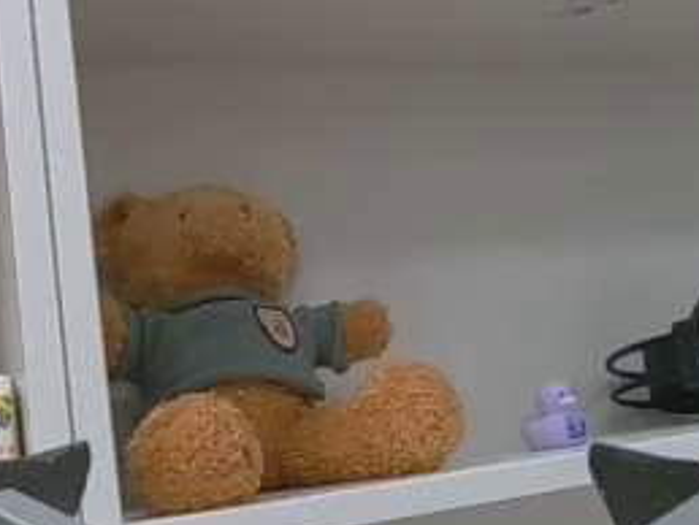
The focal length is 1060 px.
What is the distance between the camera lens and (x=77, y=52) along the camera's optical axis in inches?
29.98

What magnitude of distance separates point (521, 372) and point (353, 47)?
0.295 metres

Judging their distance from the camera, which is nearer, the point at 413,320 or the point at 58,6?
the point at 58,6

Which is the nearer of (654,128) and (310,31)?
(310,31)

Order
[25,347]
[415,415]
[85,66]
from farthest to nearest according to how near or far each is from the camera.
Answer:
1. [85,66]
2. [415,415]
3. [25,347]

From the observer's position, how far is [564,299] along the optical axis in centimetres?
90.8

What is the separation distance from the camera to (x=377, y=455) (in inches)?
23.91

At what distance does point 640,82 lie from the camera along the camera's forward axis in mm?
986

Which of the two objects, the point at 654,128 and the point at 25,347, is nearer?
the point at 25,347

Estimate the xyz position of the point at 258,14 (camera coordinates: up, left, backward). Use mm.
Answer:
(176, 64, -746)

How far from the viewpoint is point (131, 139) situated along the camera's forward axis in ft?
2.577

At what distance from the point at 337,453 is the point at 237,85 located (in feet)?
1.096

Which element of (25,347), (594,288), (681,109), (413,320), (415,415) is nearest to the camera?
(25,347)

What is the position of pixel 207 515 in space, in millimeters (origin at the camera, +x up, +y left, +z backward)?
(-122, 69, -519)

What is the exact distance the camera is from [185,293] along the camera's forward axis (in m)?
0.689

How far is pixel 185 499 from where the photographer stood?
1.742 feet

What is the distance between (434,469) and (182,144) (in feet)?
1.077

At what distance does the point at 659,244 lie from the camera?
959 millimetres

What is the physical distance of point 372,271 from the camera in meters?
0.843

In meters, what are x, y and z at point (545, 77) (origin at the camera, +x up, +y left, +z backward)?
(0.165, -0.173, -0.946)

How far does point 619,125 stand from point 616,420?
0.870 ft

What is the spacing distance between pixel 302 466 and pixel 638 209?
46.0 centimetres

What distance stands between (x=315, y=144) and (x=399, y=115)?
82 mm
